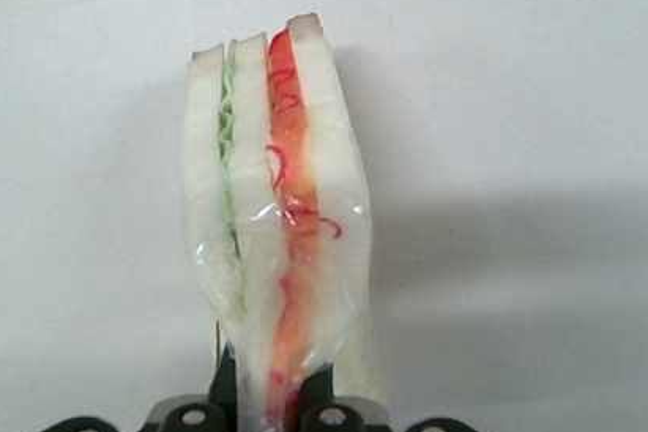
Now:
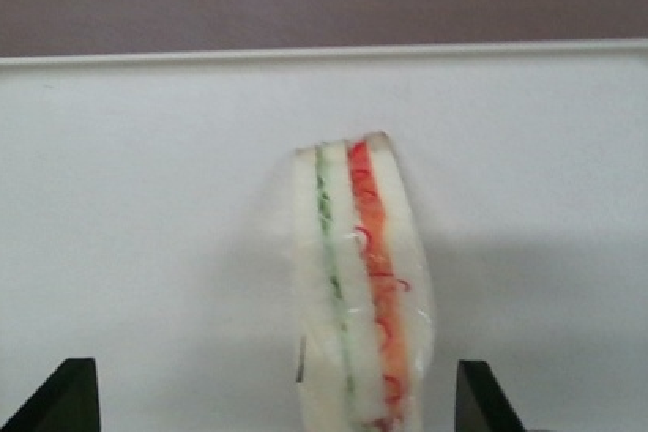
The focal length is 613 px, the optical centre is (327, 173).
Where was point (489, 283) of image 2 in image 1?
[519, 205]
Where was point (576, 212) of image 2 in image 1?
[620, 109]
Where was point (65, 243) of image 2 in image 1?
[8, 199]
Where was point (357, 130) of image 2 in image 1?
[343, 31]
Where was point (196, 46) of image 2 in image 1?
out of view
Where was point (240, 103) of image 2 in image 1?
[198, 10]
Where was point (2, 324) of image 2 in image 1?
out of view
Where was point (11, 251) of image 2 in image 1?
out of view
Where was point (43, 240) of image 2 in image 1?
out of view
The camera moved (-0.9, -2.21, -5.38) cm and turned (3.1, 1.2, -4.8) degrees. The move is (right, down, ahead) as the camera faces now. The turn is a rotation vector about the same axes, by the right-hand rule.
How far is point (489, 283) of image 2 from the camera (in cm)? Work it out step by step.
Same point in image 1: (519, 205)
Lens distortion: small
With the camera's turn undone = (519, 205) rotated by (-3.1, -1.2, 4.8) degrees = (501, 253)
Parallax in y = 253 − 283 = -30 px
Pixels from centre = 253 − 173 = 80 px
Depth = (focal length × move down − pixels from centre × move ahead) ÷ parallax = (613 × (-2.21) − 80 × (-5.38)) ÷ (-30) = (-1354.73 − (-430.4)) ÷ (-30) = -924.33 ÷ (-30) = 30.8 cm
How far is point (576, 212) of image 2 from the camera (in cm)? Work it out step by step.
Same point in image 1: (620, 109)
Lens distortion: small
With the camera's turn undone = (620, 109) rotated by (-3.1, -1.2, 4.8) degrees = (606, 167)
Parallax in y = 167 − 212 = -45 px
Pixels from centre = 167 − 173 = -6 px
Depth = (focal length × move down − pixels from centre × move ahead) ÷ parallax = (613 × (-2.21) − (-6) × (-5.38)) ÷ (-45) = (-1354.73 − 32.28) ÷ (-45) = -1387.01 ÷ (-45) = 30.8 cm
